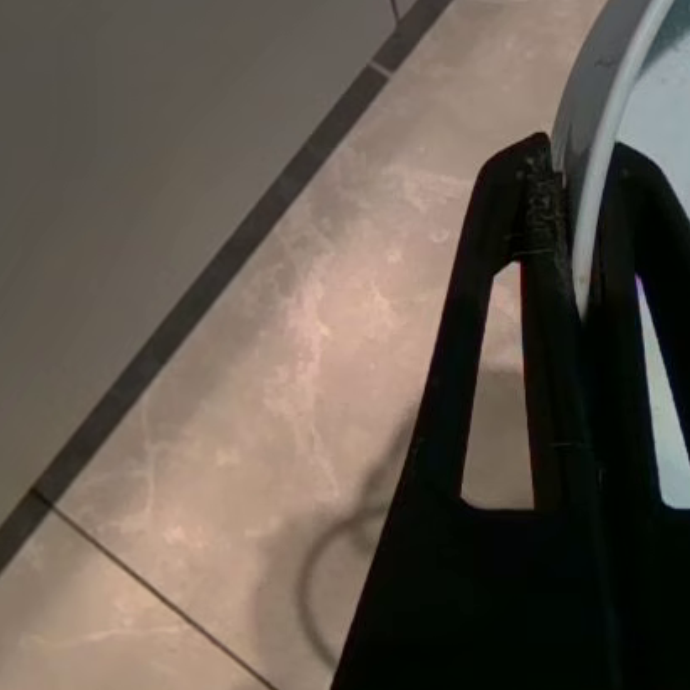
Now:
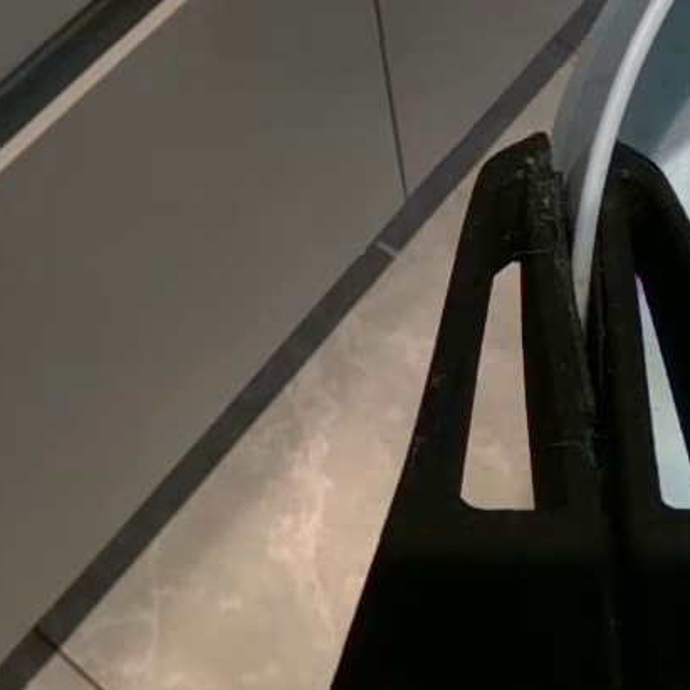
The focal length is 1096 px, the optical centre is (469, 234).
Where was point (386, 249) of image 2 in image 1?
[381, 70]
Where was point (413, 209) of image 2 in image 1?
[409, 27]
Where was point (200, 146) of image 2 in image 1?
[141, 2]
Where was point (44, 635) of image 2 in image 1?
[39, 494]
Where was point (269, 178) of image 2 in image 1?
[233, 24]
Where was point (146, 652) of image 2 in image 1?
[144, 507]
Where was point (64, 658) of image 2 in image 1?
[59, 515]
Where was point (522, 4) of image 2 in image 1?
out of view
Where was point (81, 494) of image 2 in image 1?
[49, 379]
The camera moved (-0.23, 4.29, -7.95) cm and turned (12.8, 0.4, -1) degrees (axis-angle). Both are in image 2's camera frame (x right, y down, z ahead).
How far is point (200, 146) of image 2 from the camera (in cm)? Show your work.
In image 1: (141, 2)
Lens distortion: small
With the camera's turn undone = (141, 2) rotated by (-12.8, -0.4, 1) degrees = (142, 244)
Disparity in y = 244 - 146 = 98 px
Pixels from centre = 244 - 234 = 10 px
Depth = (focal length · move down - pixels from centre · move ahead) / disparity = (1096 · 4.29 - 10 · (-7.95)) / 98 = (4701.84 - (-79.5)) / 98 = 4781.34 / 98 = 48.8 cm
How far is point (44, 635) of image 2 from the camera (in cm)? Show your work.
In image 1: (39, 494)
Lens distortion: small
With the camera's turn undone = (39, 494) rotated by (-12.8, -0.4, 1) degrees = (-13, 765)
Disparity in y = 765 - 635 = 130 px
Pixels from centre = 765 - 234 = 531 px
Depth = (focal length · move down - pixels from centre · move ahead) / disparity = (1096 · 4.29 - 531 · (-7.95)) / 130 = (4701.84 - (-4221.45)) / 130 = 8923.29 / 130 = 68.6 cm
